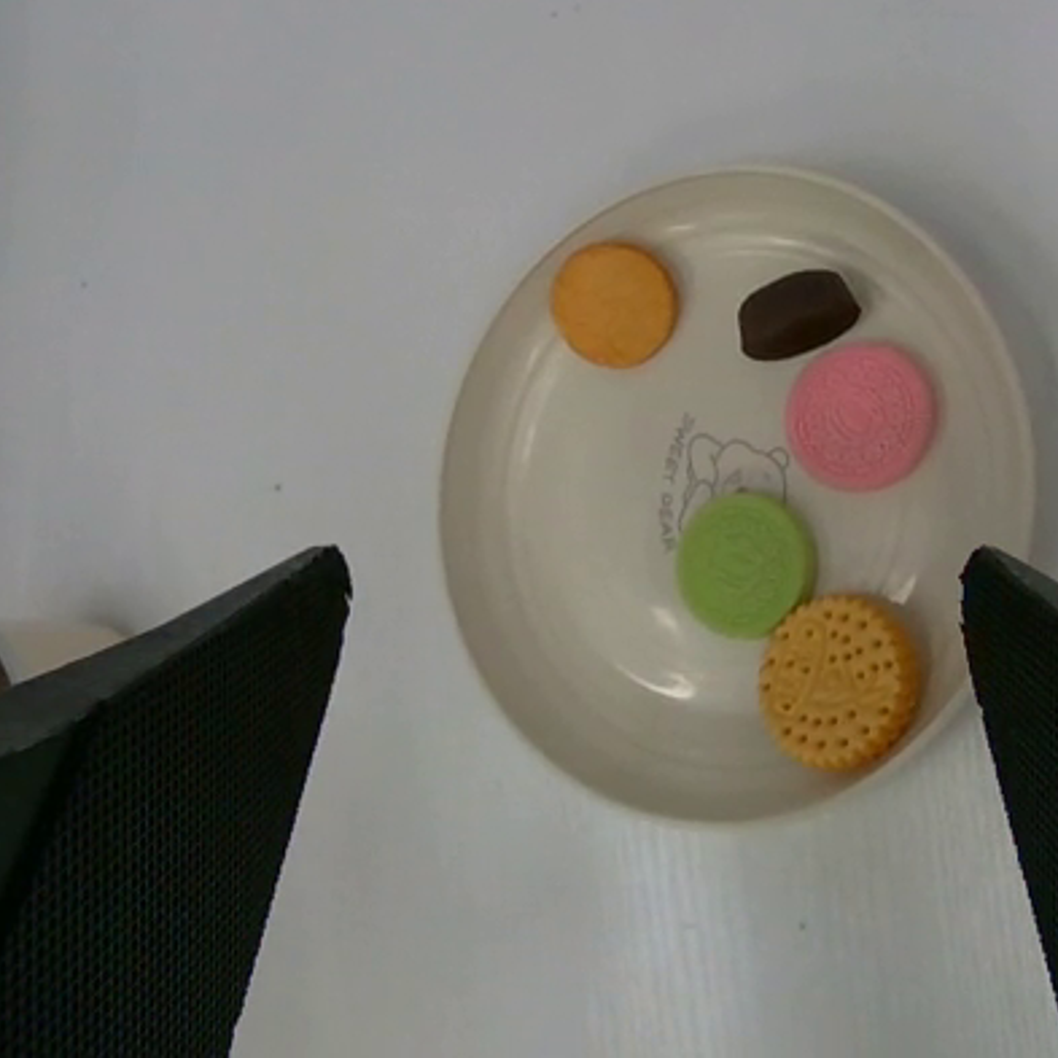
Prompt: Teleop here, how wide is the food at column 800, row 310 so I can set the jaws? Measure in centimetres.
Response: About 2.4 cm

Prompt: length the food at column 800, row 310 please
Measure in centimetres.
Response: About 3.5 cm

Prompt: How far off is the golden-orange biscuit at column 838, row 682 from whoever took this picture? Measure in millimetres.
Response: About 290 mm

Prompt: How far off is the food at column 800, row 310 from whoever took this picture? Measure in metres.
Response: About 0.315 m

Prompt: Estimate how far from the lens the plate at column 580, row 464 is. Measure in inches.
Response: About 14.2 in

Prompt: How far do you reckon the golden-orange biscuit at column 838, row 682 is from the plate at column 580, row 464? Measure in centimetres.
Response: About 12.0 cm

